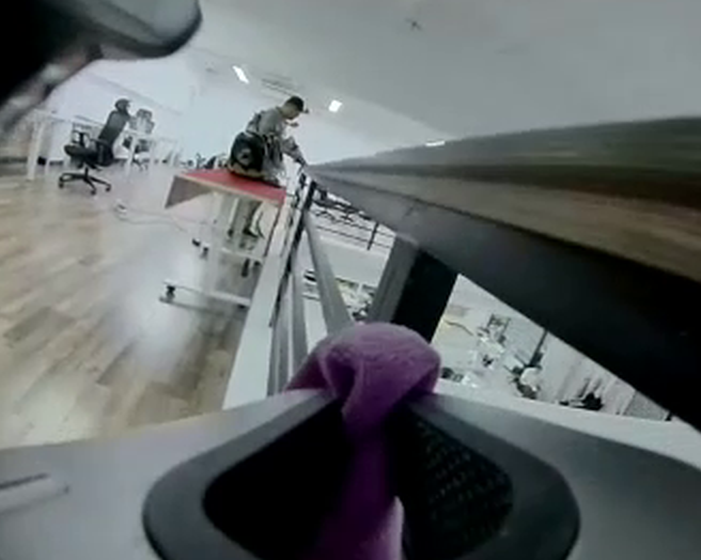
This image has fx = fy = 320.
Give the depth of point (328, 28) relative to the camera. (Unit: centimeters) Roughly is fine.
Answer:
I'd say 336cm.
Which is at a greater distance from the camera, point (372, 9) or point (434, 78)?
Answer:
It would be point (434, 78).
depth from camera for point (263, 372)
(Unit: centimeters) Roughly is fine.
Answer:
I'd estimate 134cm.
